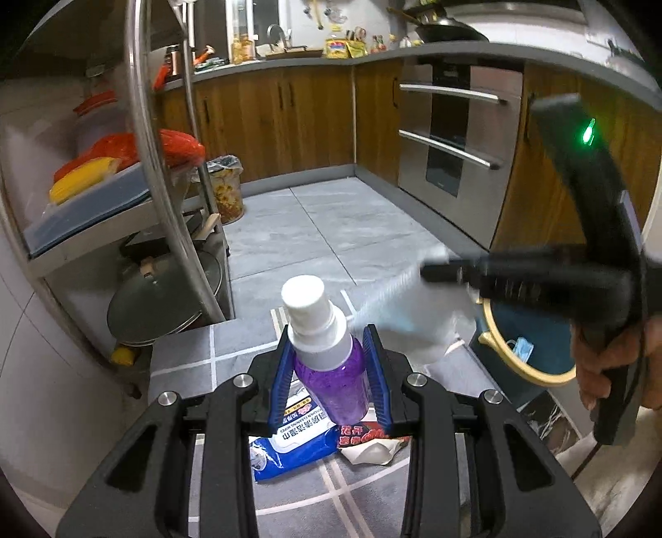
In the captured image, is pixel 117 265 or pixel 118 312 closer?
pixel 118 312

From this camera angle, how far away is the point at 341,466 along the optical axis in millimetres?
240

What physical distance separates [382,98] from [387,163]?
0.352m

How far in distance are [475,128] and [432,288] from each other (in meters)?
0.769

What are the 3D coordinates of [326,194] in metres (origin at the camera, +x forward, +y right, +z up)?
(1.421, -0.013, 0.440)

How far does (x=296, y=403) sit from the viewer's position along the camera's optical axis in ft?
0.940

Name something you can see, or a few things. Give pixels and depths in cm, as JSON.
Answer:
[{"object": "grey mat", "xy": [186, 352], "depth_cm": 37.2}, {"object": "purple spray bottle", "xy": [327, 352], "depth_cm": 8.5}]

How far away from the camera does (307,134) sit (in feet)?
4.427

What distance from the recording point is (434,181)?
93.3 cm

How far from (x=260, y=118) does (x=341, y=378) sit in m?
1.460

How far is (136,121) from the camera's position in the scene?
0.691 feet

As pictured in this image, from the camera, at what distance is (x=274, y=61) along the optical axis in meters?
0.990

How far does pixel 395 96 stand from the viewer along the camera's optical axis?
3.085ft

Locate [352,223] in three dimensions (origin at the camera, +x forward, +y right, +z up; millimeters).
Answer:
(1151, 109, 218)

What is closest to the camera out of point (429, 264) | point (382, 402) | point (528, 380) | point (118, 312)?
point (382, 402)

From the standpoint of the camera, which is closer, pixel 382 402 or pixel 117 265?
pixel 382 402

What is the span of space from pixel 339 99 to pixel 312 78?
21.0 cm

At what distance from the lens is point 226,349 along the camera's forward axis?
381 millimetres
